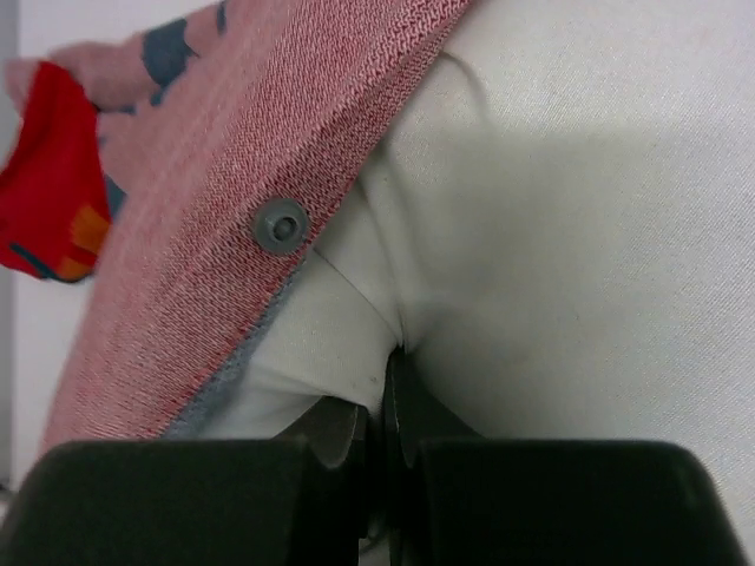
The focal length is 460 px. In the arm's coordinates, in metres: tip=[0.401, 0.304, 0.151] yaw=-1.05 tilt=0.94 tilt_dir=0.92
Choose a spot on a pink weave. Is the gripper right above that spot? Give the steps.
Pink weave: at (284, 105)
Spot straight below the gripper: (371, 363)
Error right in the picture ≈ 0.012 m (as if seen from straight overhead; perspective puts the point's pixel left of the landing spot)
Error up in the picture ≈ 0.060 m
Picture right, in the arm's axes = (cos(yaw), sin(yaw)) = (cos(-1.05), sin(-1.05)) = (0.498, -0.867)
Picture up, in the arm's axes = (-sin(yaw), cos(yaw)) = (0.867, 0.498)
Move = error right × picture right + error up × picture up = 0.012 × (0.498, -0.867) + 0.060 × (0.867, 0.498) = (0.058, 0.019) m
Target = tip + move = (0.401, 0.304) + (0.058, 0.019) = (0.459, 0.323) m
Length of the move = √(0.058² + 0.019²) = 0.061 m
Lined up (within 0.02 m)? 0.061 ≥ 0.02, so no
